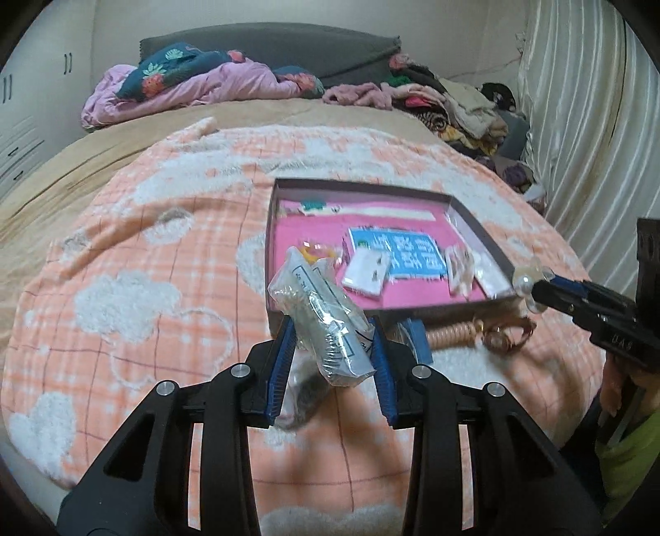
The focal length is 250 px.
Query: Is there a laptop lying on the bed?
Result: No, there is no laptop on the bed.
Query: How long would a straight line from the item at (367, 274) to the printed label at (326, 326) be? A rough figure will do.
Result: About 16 centimeters
Query: Estimate the camera's range to the item at (367, 274). A rough figure will do.
Result: About 26 centimeters
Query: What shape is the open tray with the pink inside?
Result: The open tray is rectangular.
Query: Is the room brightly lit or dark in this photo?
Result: The room is fairly brightly lit.
Query: The item at (367, 274): how wide? A rough figure will do.
Result: About 4 centimeters
